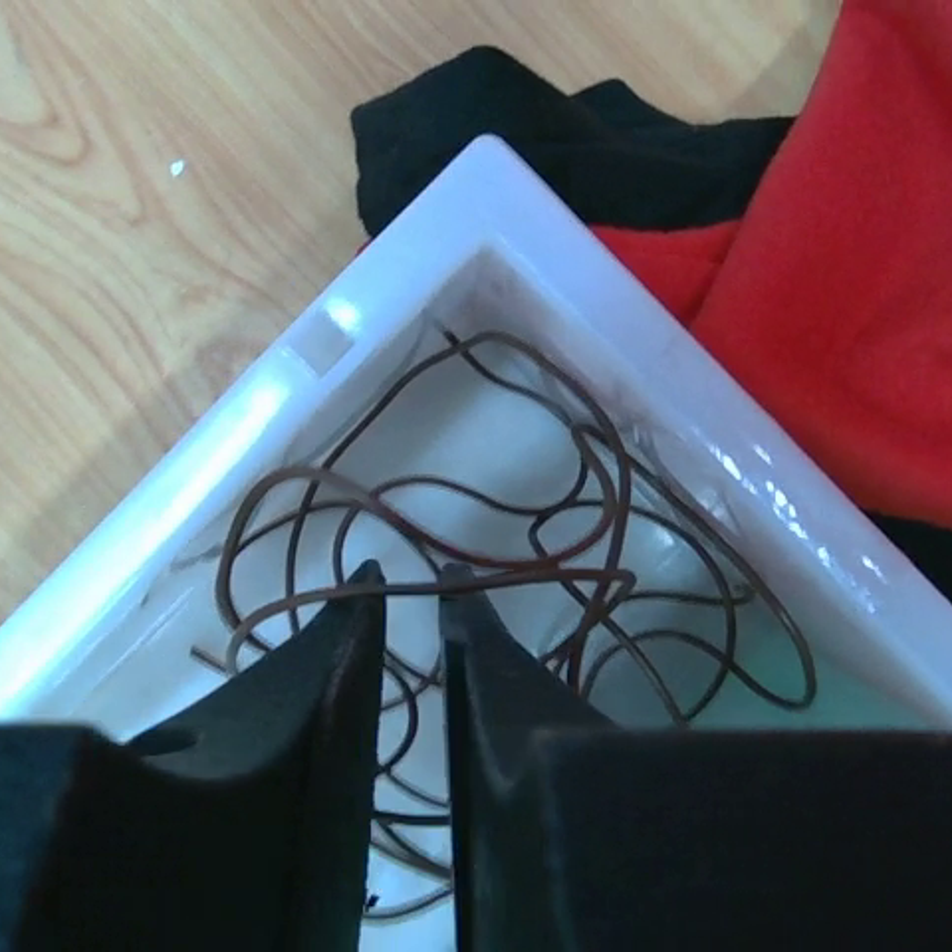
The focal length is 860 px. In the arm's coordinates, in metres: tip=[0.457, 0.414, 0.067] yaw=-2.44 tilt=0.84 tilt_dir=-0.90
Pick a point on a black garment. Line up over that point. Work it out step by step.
Black garment: pixel (653, 173)
Spot straight below the gripper: (418, 556)
Error right in the image ≈ 0.041 m
Error up in the image ≈ 0.070 m
Image right, in the arm's axes = (cos(yaw), sin(yaw)) = (cos(-2.44), sin(-2.44)) = (-0.764, -0.645)
Image up, in the arm's axes = (-sin(yaw), cos(yaw)) = (0.645, -0.764)
Move = error right × image right + error up × image up = 0.041 × (-0.764, -0.645) + 0.070 × (0.645, -0.764) = (0.014, -0.080) m
Target = tip + move = (0.457, 0.414) + (0.014, -0.080) = (0.471, 0.334) m
Distance to move = √(0.014² + (-0.080)²) = 0.081 m
Lined up already (within 0.02 m)? 0.081 ≥ 0.02, so no
